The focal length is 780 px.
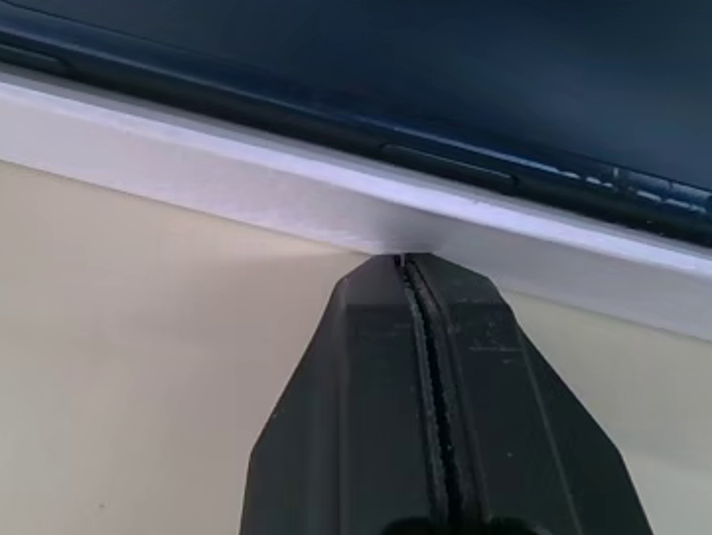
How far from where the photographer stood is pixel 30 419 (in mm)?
97

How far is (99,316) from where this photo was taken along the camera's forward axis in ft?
0.330

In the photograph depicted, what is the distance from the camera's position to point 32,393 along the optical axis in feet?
0.320

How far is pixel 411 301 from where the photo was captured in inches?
3.16

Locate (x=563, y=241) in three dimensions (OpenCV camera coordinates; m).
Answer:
(0.024, -0.003, 0.092)

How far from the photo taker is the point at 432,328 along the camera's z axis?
7.5 centimetres

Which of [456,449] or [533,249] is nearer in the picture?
[456,449]

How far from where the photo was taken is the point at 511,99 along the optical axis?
0.307 feet

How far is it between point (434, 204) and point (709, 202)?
33 millimetres

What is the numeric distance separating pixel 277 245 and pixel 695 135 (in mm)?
55

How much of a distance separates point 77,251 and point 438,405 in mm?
58

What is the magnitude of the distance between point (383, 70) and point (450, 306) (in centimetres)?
3.1

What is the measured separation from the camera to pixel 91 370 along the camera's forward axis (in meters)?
0.099

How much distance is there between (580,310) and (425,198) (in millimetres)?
33

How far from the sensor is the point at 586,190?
0.300ft

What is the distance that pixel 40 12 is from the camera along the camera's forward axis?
87mm

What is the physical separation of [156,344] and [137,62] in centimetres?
3.6

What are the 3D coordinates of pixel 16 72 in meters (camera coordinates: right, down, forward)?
(-0.040, -0.023, 0.088)

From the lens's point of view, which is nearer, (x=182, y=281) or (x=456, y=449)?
(x=456, y=449)

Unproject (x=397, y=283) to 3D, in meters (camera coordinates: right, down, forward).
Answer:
(0.004, 0.002, 0.085)
